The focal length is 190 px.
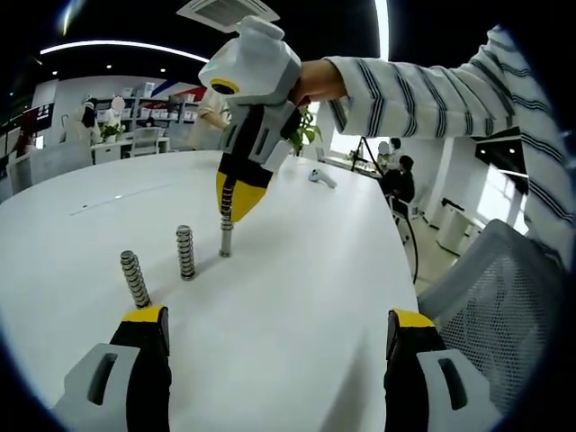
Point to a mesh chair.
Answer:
(490,288)

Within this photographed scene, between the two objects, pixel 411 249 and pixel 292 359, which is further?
pixel 411 249

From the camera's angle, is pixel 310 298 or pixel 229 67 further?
pixel 310 298

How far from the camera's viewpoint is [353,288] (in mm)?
214

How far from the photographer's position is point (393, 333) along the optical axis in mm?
79

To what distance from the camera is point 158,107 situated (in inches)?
160.45

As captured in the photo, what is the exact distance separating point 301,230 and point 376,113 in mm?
225

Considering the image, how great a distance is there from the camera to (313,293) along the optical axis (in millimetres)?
196

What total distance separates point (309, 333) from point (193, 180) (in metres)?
0.501

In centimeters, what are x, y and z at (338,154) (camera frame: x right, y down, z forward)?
(157.9, -198.8, 503.5)

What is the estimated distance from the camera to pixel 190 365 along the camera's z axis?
0.315 feet

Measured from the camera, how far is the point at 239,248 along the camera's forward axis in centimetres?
24.7

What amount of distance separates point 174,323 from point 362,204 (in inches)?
24.26

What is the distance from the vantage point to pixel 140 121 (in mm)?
3721

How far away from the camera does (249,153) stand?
0.176m

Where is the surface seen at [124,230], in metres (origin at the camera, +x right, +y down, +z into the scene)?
(-0.240, 0.011, 0.214)

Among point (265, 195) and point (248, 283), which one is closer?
point (248, 283)

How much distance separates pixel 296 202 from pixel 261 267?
0.274 metres
